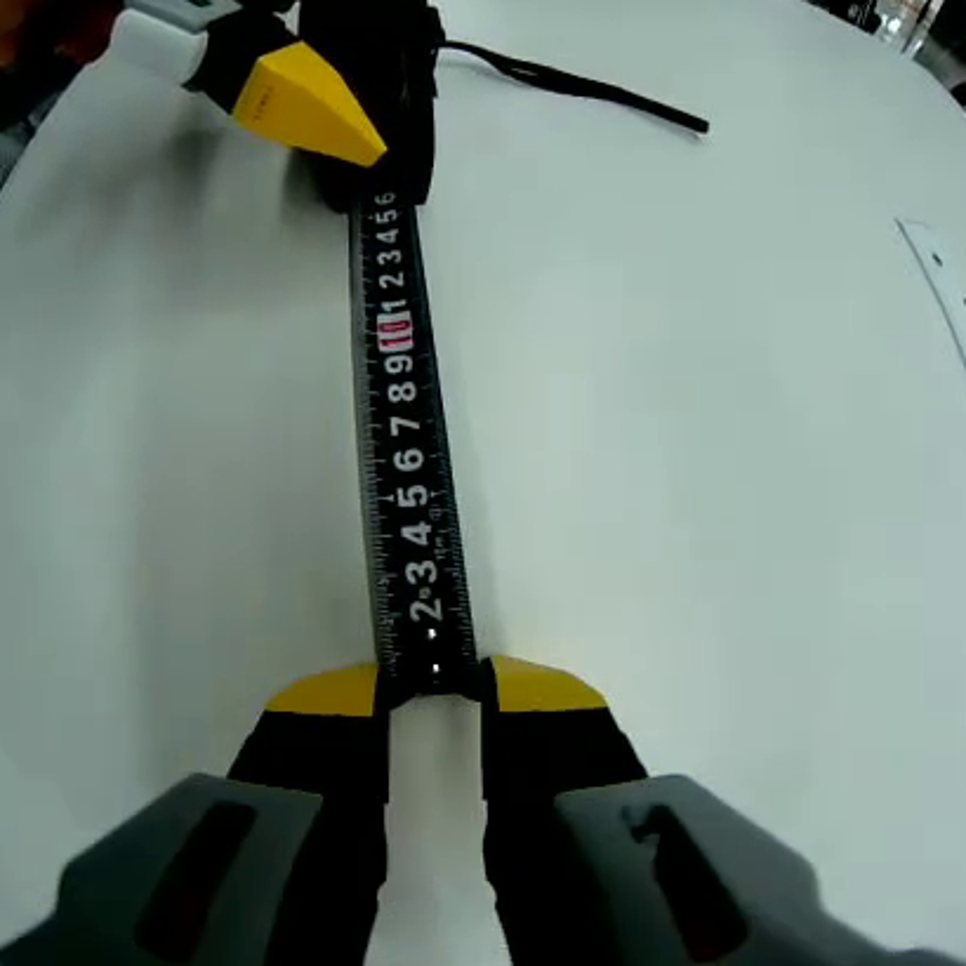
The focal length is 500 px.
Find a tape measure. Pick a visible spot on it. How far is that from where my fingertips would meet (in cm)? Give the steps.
Where the fingertips would meet: pixel (456, 653), depth ≈ 12.5 cm
Tape measure: pixel (415, 557), depth ≈ 11.8 cm
Forward = object depth - fingertip depth = 11.8 - 12.5 = -0.7 cm
Right of the fingertips ≈ -1.0 cm
Down from the fingertips ≈ -3.0 cm
Total distance = sqrt(forward^2 + right^2 + down^2) = sqrt((-0.7)^2 + (-1.0)^2 + (-3.0)^2) = 3.2 cm
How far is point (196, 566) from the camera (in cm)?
13.1
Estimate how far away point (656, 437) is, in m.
0.141
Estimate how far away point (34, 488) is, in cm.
14.0
